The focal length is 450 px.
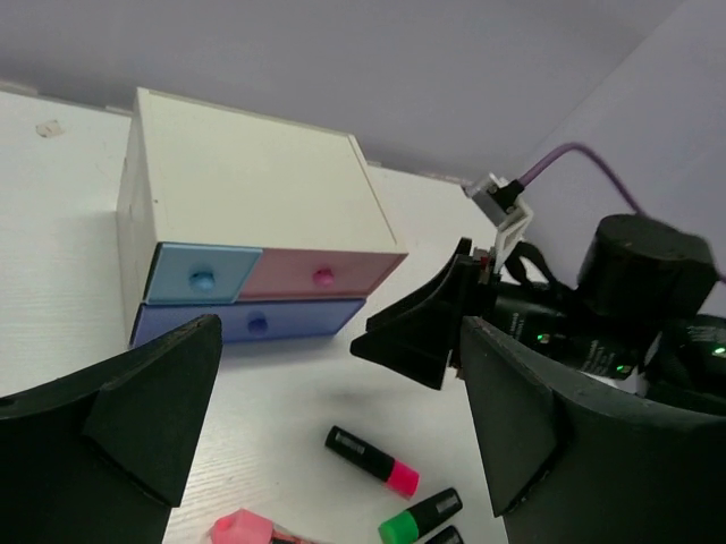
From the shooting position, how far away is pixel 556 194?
0.931m

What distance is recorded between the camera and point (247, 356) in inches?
18.35

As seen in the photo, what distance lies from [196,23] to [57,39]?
16.1 centimetres

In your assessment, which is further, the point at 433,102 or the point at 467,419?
the point at 433,102

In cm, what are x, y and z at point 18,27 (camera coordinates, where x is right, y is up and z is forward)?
(-37.9, 28.1, 49.9)

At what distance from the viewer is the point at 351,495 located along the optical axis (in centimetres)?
43.2

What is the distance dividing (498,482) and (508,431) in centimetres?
1.7

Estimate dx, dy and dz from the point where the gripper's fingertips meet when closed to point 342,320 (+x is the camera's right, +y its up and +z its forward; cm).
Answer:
(-0.9, -3.3, 36.1)

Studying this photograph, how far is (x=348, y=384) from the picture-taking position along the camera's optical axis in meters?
0.506

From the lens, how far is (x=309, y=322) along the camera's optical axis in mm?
485

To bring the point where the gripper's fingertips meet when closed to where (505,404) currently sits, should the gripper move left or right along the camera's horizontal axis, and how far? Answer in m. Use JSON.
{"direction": "right", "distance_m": 0.041}

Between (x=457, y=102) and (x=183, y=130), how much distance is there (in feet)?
1.839

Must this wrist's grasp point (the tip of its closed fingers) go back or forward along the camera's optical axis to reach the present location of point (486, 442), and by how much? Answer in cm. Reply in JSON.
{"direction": "back", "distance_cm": 2.9}

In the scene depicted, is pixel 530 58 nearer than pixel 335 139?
No

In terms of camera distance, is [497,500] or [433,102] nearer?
[497,500]

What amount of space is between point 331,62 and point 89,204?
38.8cm

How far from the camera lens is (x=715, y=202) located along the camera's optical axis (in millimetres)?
702

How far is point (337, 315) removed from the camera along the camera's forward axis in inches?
19.52

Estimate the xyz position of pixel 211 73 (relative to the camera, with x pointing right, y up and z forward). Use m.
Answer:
(-0.197, 0.281, 0.610)

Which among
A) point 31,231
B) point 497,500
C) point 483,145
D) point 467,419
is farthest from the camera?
point 483,145

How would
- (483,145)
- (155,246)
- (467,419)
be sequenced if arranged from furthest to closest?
(483,145)
(467,419)
(155,246)

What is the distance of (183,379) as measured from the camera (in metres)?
0.119

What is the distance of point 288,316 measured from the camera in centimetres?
45.8

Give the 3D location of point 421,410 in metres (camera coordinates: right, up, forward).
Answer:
(0.080, -0.161, 0.534)

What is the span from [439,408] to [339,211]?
11.27 inches

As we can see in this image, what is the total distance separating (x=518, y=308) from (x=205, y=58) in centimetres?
52.3

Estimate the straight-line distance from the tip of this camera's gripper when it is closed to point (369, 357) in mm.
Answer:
217
